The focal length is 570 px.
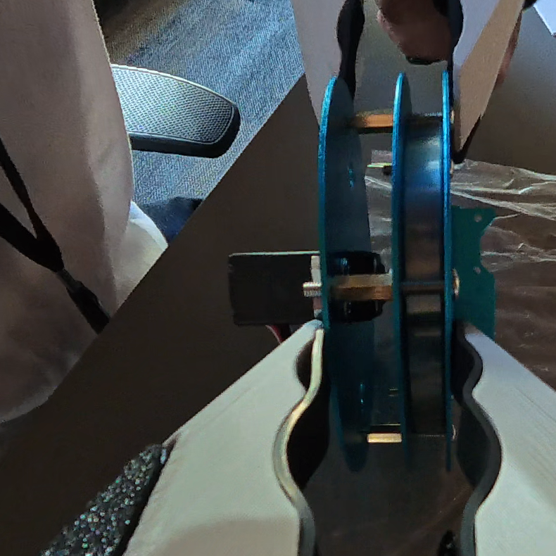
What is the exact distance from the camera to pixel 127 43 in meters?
1.896

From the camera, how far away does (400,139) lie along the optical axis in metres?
0.139

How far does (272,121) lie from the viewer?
0.347m

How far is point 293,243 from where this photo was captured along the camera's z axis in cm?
28.6

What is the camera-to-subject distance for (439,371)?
132 millimetres

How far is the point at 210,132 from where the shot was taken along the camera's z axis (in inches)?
21.70

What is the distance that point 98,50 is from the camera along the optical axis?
349mm
